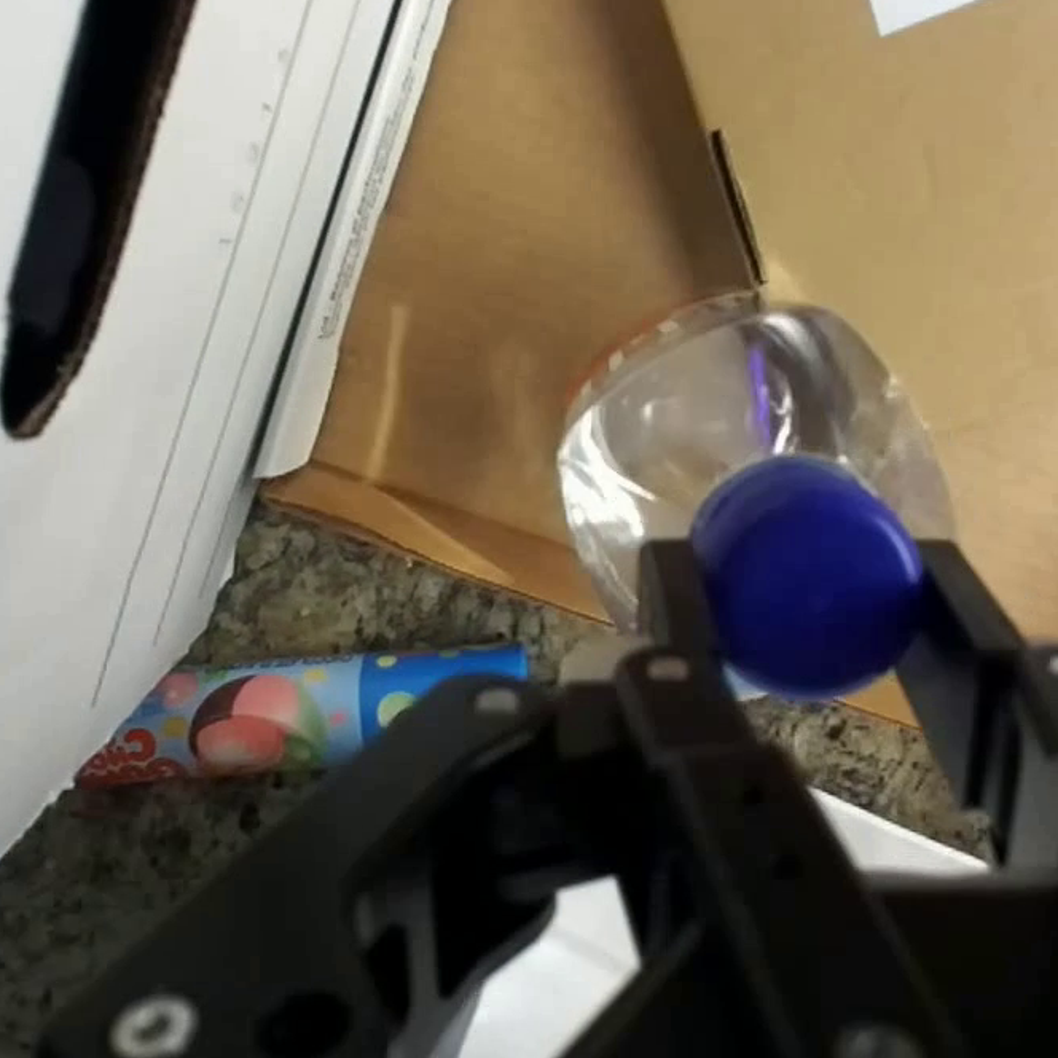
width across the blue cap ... 1.1 inches.
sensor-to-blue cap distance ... 5.7 inches.
